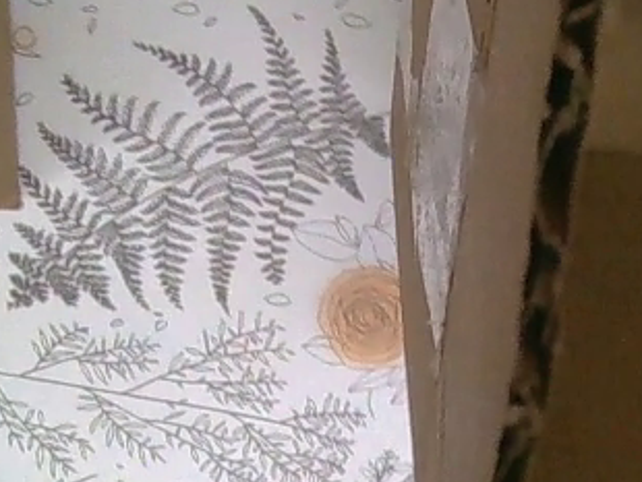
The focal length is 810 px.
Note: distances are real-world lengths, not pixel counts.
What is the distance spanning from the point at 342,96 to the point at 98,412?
15.8cm

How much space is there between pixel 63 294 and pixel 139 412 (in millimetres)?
55

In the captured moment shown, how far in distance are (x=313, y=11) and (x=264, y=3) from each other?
0.018m

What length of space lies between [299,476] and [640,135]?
0.187 metres

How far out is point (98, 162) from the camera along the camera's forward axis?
12.36 inches

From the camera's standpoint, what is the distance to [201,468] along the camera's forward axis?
33.1 centimetres

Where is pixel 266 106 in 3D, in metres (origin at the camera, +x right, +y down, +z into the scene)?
(-0.019, -0.049, 0.303)

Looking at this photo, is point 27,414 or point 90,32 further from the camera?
point 27,414

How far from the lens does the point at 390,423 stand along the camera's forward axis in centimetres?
32.0

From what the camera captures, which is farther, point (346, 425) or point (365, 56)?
point (346, 425)

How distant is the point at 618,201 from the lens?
23.7 cm

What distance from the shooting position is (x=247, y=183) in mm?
309

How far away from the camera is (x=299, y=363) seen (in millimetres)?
318

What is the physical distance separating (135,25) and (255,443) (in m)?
0.164

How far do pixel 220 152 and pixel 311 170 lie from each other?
0.112 ft

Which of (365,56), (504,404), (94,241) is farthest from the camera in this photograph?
(94,241)

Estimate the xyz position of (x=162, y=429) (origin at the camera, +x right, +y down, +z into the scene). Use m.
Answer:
(-0.062, 0.075, 0.330)

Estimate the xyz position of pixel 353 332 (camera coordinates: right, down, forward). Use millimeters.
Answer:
(13, 36, 314)

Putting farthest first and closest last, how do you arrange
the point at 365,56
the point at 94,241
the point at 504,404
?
1. the point at 94,241
2. the point at 365,56
3. the point at 504,404

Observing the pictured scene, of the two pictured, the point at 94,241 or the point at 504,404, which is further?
the point at 94,241

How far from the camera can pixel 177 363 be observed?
0.324 meters

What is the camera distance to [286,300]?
315 mm

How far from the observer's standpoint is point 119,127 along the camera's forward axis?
0.311 metres
